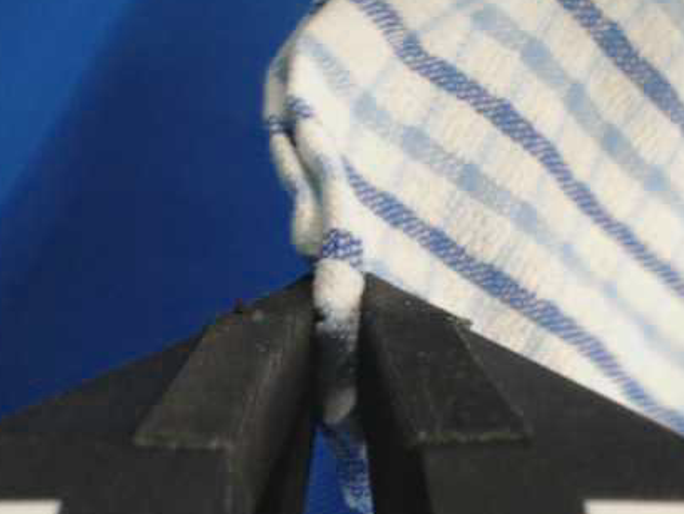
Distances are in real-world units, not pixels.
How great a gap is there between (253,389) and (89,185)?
14.6cm

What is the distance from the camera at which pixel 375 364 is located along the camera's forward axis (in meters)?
0.117

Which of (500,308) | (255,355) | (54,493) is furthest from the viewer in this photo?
(500,308)

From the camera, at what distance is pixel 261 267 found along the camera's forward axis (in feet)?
0.756

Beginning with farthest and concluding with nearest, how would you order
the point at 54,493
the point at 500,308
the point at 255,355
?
the point at 500,308
the point at 255,355
the point at 54,493

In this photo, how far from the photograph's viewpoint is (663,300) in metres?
0.223

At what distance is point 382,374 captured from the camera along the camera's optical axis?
0.112 meters

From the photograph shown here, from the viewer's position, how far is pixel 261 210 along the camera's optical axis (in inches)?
9.28

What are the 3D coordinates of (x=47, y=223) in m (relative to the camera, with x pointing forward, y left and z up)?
(0.234, 0.065, 0.007)

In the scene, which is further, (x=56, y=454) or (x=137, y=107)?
(x=137, y=107)

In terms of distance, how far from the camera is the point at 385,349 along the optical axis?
0.376 ft

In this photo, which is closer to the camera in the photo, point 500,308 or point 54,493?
point 54,493

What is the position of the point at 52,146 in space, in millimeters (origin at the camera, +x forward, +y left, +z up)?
(241, 66, 25)

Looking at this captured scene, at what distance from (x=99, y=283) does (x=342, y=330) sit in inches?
4.32

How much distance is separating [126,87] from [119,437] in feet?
0.540

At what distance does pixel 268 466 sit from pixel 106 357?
124 millimetres

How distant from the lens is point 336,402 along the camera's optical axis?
138 mm

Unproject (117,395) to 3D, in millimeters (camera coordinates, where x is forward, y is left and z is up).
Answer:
(103, 22, -14)

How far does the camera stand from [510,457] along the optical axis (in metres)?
0.091

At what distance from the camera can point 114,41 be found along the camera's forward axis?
0.249 meters

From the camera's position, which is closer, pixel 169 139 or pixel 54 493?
pixel 54 493
